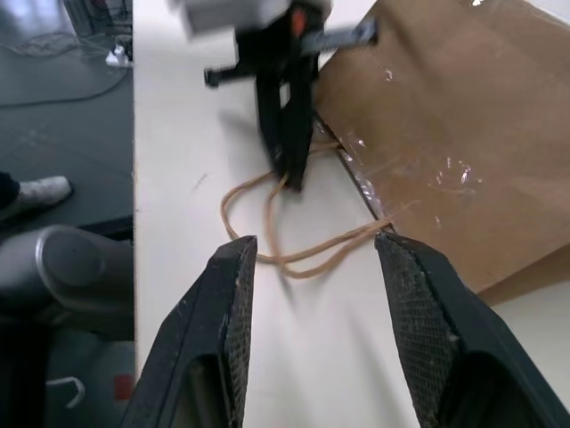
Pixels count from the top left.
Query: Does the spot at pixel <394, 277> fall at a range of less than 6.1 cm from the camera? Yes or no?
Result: No
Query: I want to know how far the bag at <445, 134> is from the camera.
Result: 18.0 cm
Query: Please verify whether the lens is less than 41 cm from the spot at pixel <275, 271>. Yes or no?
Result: Yes
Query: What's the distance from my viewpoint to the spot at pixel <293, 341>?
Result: 16.4 cm
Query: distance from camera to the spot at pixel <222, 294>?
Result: 6.8 cm
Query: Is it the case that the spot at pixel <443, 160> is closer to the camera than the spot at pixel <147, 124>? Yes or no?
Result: Yes
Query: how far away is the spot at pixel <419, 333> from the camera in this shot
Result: 7.1 cm
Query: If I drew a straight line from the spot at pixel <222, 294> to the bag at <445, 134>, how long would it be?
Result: 15.8 cm
